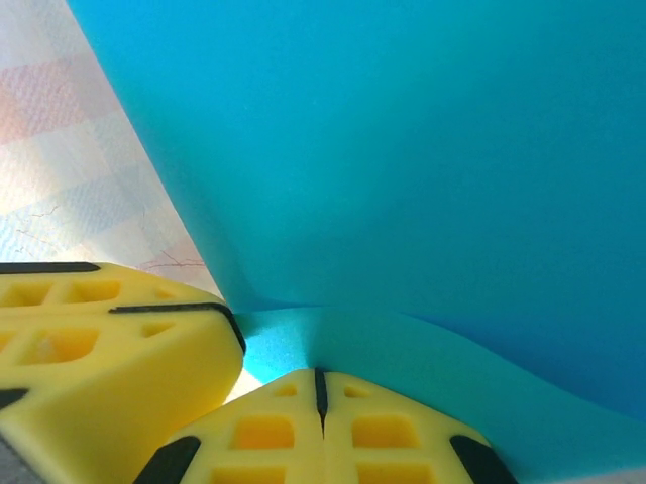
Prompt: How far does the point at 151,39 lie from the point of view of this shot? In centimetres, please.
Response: I'd say 6.9 cm.

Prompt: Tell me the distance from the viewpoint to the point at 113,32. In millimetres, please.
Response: Somewhere near 73 mm.

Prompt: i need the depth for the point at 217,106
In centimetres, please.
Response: I'd say 6.7 cm.

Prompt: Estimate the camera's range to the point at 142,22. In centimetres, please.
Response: About 6.8 cm from the camera.

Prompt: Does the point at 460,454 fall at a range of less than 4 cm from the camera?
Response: no

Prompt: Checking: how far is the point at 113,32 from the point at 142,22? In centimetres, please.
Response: Just about 1.0 cm.

